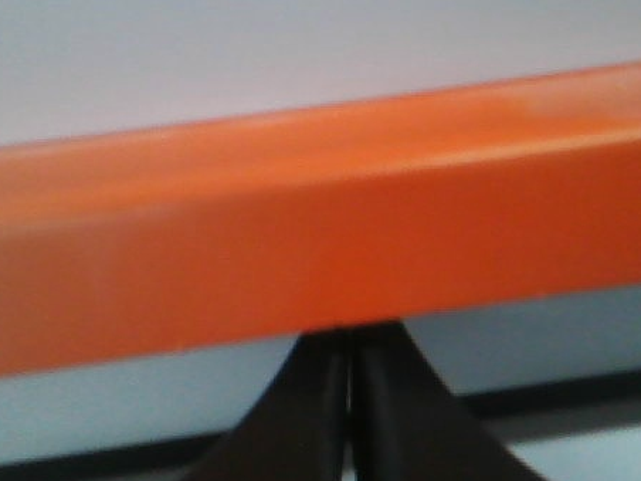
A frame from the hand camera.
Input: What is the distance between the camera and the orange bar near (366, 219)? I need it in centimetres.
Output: 8.6
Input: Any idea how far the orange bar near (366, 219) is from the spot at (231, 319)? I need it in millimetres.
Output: 21
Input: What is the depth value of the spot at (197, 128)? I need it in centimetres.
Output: 10.8
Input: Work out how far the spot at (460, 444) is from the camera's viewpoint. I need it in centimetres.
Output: 7.6
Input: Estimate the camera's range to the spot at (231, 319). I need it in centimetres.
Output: 8.8
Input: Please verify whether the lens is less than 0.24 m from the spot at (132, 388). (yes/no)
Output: yes
